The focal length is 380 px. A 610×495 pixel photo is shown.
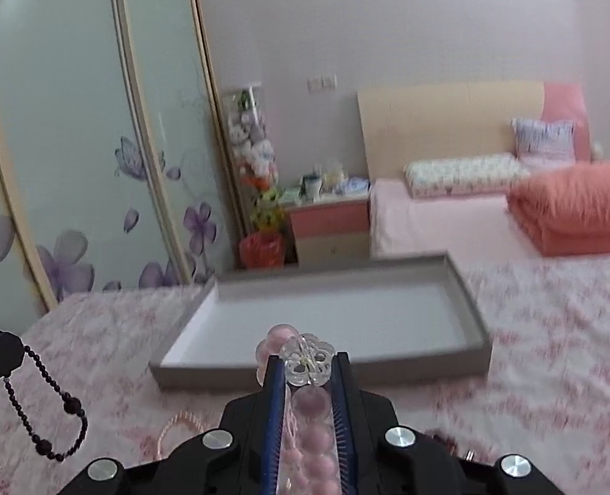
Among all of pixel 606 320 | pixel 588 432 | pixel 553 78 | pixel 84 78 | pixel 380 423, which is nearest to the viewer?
pixel 380 423

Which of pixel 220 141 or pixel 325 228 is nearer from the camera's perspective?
pixel 325 228

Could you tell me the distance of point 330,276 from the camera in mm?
500

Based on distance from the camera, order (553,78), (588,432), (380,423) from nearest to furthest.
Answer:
(380,423), (588,432), (553,78)

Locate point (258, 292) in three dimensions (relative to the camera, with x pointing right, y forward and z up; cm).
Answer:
(-6.3, 51.5, -6.1)

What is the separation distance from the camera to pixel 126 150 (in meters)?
1.441

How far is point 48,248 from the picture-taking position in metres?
0.992

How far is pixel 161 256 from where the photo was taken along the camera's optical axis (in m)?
1.648

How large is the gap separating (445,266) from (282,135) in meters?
2.016

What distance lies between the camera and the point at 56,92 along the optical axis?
3.366 ft

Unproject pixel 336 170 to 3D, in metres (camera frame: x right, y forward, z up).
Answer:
(0.186, 2.239, 0.465)

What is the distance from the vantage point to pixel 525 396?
0.257 m

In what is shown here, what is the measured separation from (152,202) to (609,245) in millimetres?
1823

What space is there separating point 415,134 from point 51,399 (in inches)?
84.96

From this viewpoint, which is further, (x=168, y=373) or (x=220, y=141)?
(x=220, y=141)

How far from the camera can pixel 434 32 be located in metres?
1.924

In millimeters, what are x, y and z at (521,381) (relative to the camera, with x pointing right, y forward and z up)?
(189, 275, -114)

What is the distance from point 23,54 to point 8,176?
0.443 meters

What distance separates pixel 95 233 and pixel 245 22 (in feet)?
5.444

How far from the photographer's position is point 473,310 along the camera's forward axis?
1.145 ft

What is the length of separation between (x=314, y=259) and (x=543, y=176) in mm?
1336

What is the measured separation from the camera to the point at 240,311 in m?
0.485
